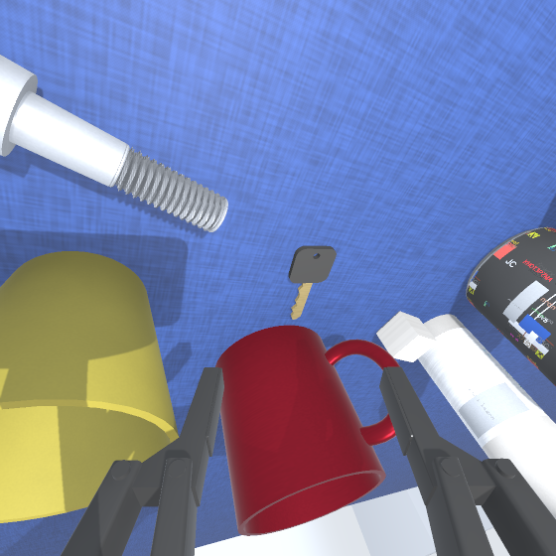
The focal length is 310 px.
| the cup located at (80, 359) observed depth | 3.5 inches. |
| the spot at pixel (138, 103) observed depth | 4.2 inches. |
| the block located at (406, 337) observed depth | 8.8 inches. |
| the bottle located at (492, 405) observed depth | 8.1 inches. |
